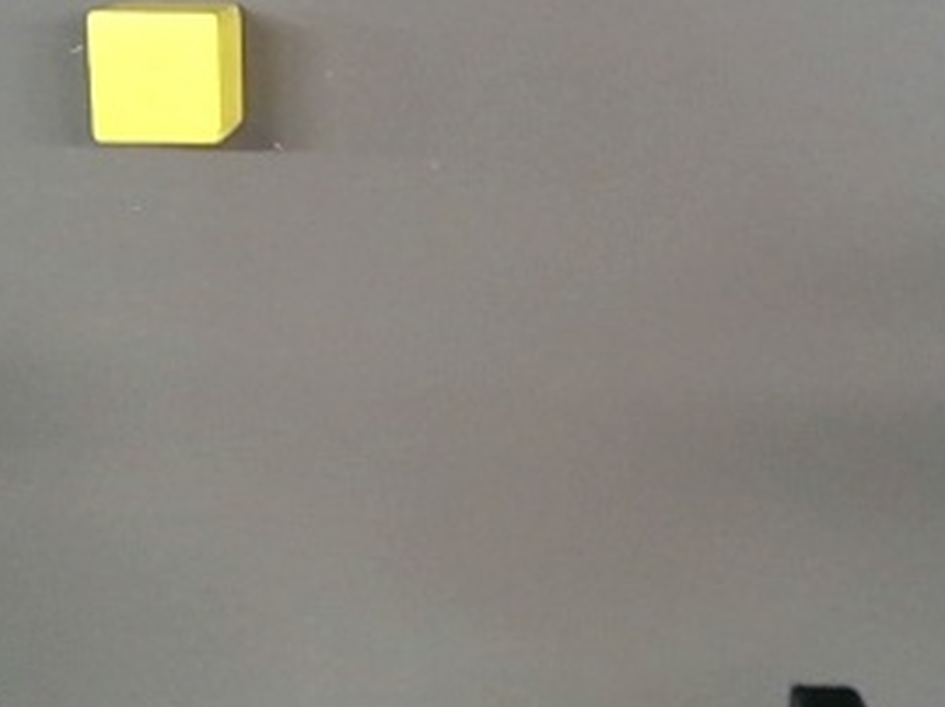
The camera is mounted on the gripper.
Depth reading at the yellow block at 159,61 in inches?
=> 19.9 inches
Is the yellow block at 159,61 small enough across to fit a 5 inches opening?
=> yes
